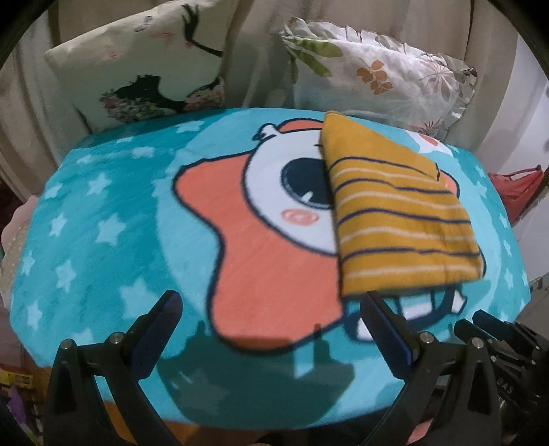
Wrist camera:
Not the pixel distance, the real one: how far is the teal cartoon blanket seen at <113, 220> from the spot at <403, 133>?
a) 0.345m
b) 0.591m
b

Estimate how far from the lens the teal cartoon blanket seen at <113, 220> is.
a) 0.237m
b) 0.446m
a

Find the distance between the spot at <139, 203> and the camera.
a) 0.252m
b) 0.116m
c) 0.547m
a

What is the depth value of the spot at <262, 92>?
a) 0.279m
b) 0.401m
b

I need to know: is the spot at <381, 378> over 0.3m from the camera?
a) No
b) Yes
a

